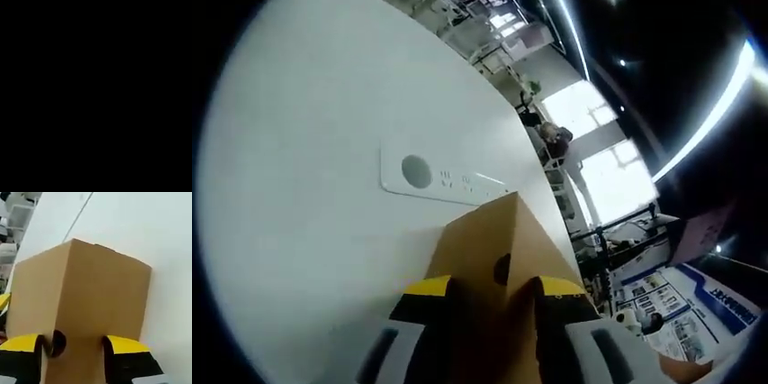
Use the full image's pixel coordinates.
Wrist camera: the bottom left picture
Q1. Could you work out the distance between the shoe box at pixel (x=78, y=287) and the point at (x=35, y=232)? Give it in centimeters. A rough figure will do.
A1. Just about 72 cm.

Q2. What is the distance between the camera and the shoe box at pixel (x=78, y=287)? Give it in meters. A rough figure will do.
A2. Somewhere near 0.12 m.

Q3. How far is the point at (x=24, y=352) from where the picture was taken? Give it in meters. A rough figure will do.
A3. It's about 0.09 m away.

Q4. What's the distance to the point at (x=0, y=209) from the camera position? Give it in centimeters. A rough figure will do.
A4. Roughly 444 cm.

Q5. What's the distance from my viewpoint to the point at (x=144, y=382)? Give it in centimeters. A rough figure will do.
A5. It's roughly 7 cm from the lens.

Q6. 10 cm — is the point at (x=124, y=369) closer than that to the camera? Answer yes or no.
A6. Yes

